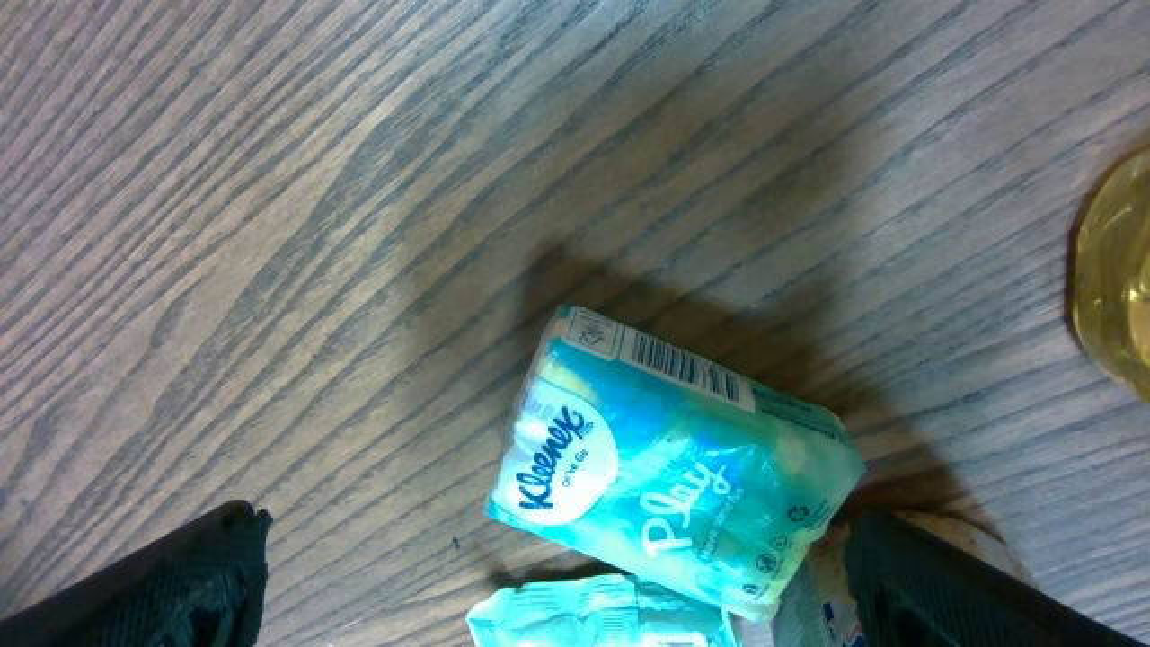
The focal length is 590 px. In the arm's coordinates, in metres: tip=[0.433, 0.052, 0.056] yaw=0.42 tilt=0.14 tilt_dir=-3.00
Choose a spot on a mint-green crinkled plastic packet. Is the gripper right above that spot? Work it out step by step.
Mint-green crinkled plastic packet: pixel (676, 469)
Spot straight below the gripper: (591, 422)
Error right in the image ~ 0.019 m
Error up in the image ~ -0.011 m
Image right, in the arm's axes = (cos(yaw), sin(yaw)) = (cos(0.42), sin(0.42)) = (0.913, 0.408)
Image up, in the arm's axes = (-sin(yaw), cos(yaw)) = (-0.408, 0.913)
Move = error right * image right + error up * image up = 0.019 * (0.913, 0.408) + (-0.011) * (-0.408, 0.913) = (0.022, -0.002) m
New position = tip + move = (0.433, 0.052) + (0.022, -0.002) = (0.455, 0.050) m
Length of the move = sqrt(0.022**2 + (-0.002)**2) = 0.022 m
Lined up (within 0.02 m)? 0.022 >= 0.02, so no
